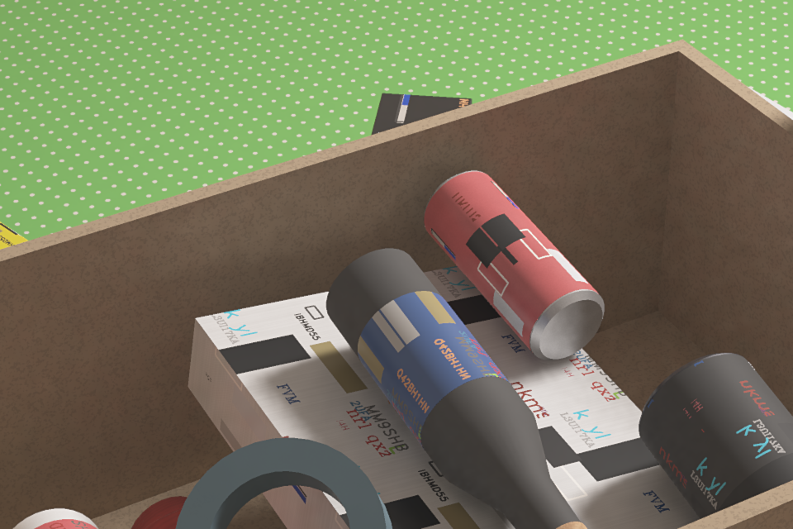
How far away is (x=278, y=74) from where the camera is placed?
3.637 m

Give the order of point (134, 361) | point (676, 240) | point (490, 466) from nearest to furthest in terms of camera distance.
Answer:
point (490, 466) → point (134, 361) → point (676, 240)

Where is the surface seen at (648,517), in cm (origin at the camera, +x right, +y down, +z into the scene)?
(14.0, 14.0, 115.9)

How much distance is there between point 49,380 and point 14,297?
0.069 m

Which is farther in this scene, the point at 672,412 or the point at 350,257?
the point at 350,257

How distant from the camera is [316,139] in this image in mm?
3467

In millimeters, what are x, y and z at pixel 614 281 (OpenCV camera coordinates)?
(154, 12, 1480)

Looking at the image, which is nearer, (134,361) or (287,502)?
(287,502)

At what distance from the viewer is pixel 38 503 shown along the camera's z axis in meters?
1.316

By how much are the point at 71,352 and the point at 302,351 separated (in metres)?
0.144

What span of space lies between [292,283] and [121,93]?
7.607 ft

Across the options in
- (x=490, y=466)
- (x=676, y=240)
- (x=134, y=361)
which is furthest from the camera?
(x=676, y=240)

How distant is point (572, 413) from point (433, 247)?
0.193m

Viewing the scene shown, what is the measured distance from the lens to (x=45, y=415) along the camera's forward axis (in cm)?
128.1

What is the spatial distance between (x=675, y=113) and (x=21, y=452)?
492 millimetres

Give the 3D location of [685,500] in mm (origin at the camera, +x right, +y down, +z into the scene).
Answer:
(162, 133, 1175)

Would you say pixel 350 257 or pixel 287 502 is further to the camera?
pixel 350 257

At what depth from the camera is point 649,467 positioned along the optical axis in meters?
1.196

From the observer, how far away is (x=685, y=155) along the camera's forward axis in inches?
56.11

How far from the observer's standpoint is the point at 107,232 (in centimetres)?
123.3

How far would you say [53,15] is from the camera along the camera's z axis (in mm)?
3816

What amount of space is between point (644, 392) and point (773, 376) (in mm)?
91

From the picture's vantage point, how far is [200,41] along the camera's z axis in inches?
146.96
